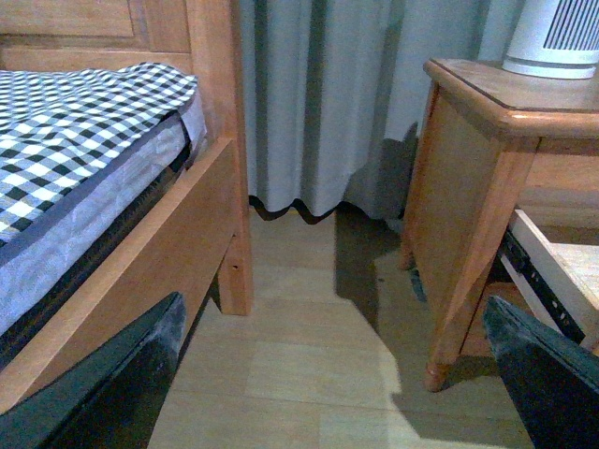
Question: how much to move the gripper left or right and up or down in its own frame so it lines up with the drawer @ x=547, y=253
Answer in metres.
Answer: It's 0.241 metres to the right and 0.137 metres down in the gripper's frame.

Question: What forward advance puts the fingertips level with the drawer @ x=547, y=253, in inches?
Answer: About 9.2 inches, forward only.

